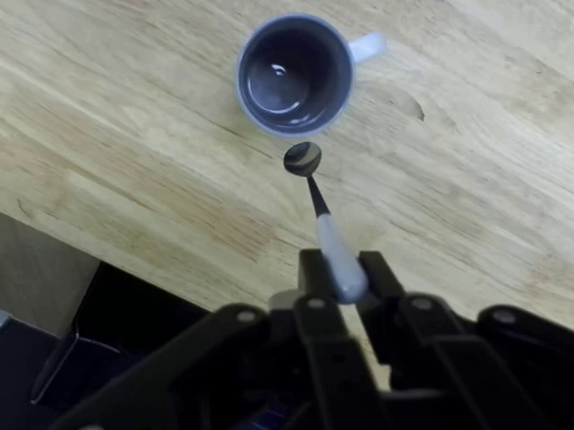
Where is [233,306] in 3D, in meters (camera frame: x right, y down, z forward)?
(-0.013, 0.023, 0.121)

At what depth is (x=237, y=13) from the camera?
0.455 meters

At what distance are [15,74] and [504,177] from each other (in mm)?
486

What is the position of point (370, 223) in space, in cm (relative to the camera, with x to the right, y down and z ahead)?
(8.5, 0.9, 51.5)

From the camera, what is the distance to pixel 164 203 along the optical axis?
1.600 ft

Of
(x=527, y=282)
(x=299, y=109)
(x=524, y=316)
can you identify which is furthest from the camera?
(x=527, y=282)

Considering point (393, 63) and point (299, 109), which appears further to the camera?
point (393, 63)

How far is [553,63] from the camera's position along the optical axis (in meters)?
0.498

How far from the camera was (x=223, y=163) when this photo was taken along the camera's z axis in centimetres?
48.5

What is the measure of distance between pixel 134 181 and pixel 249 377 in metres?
0.395

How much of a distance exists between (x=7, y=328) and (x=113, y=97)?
940 mm

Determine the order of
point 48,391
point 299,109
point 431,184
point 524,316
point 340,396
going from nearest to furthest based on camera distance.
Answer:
1. point 340,396
2. point 524,316
3. point 299,109
4. point 431,184
5. point 48,391

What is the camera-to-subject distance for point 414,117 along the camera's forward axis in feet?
1.624

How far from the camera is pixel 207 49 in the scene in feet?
1.506

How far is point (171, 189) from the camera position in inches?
19.10

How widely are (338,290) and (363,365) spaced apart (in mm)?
51

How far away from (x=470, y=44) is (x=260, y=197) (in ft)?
0.808

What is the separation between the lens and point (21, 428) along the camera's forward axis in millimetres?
907

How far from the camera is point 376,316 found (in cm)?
14.5

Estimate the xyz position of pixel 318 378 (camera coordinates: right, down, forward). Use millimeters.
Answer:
(6, 30, 91)

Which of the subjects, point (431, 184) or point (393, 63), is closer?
point (393, 63)

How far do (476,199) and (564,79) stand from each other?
13.9cm

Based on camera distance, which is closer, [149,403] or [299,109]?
[149,403]
